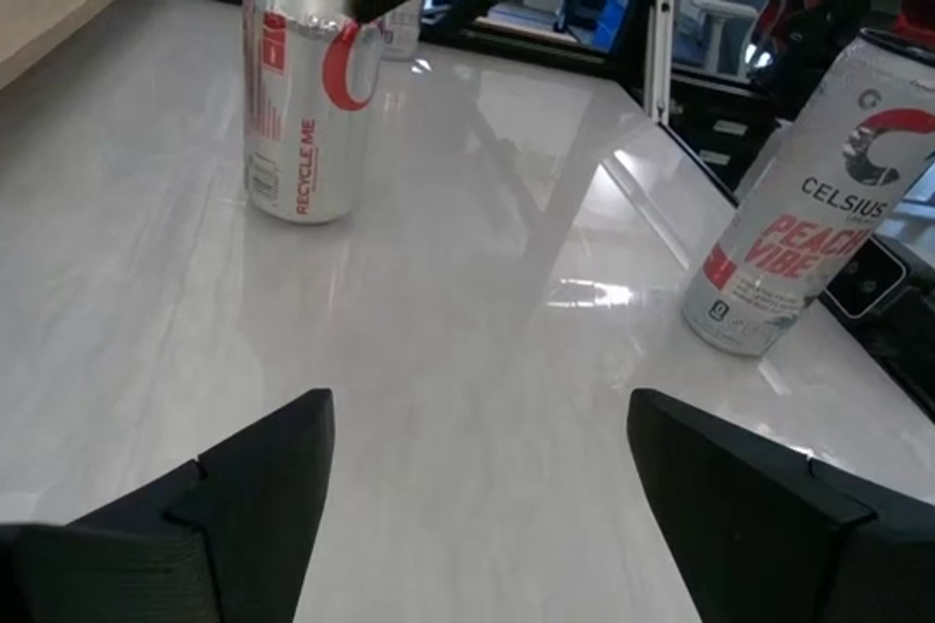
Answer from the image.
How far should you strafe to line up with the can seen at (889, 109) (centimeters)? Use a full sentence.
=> The side-to-side move that centers the gripper on the can seen at (889, 109) is 17.2 cm to the right.
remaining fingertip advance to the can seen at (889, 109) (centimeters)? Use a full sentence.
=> Looking down the gripper's axis, the fingertips are behind the can seen at (889, 109) by 14.1 cm.
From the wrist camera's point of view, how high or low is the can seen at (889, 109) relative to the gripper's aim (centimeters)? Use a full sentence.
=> On the wrist cam picture, the can seen at (889, 109) is away from where the fingers aim, vertically, by 5.8 cm up.
